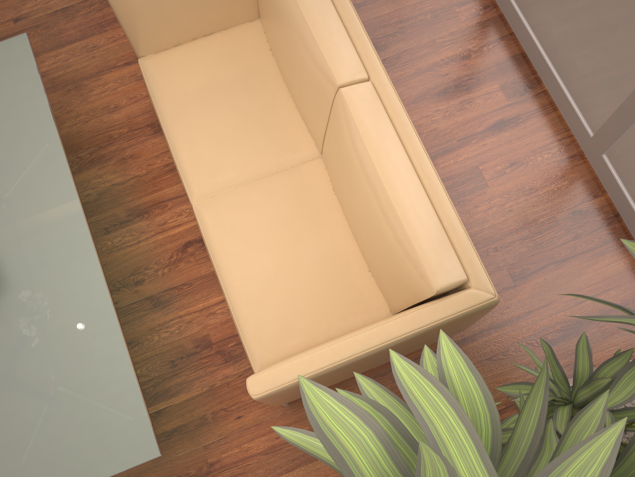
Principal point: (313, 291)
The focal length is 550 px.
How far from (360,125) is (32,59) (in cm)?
147

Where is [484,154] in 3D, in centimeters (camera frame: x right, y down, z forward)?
(85, -68, 273)

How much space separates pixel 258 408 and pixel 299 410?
0.61ft

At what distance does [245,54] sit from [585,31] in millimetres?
1487

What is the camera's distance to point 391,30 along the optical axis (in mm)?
2921

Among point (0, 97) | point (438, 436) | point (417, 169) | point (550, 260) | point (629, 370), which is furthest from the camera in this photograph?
point (550, 260)

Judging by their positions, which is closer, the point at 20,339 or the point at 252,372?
the point at 20,339

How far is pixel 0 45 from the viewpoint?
2.32 metres

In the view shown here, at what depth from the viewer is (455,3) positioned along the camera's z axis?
116 inches

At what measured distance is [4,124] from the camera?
7.32 ft

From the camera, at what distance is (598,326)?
98.9 inches

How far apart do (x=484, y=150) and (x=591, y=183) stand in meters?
0.54

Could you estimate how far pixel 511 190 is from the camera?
2.68m

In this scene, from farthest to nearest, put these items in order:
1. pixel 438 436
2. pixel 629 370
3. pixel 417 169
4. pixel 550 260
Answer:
pixel 550 260
pixel 417 169
pixel 629 370
pixel 438 436

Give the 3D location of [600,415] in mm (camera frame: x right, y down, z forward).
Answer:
(356, 153, 679)

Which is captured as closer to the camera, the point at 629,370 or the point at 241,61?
the point at 629,370

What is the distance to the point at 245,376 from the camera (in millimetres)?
2515

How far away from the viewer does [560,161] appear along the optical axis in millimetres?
2708

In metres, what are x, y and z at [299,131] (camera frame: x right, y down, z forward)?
(-0.06, -0.69, 2.36)

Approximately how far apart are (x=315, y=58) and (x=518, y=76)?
1.38m

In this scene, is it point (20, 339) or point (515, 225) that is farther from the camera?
point (515, 225)

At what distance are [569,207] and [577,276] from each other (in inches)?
13.6

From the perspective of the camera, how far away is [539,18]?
8.66 feet
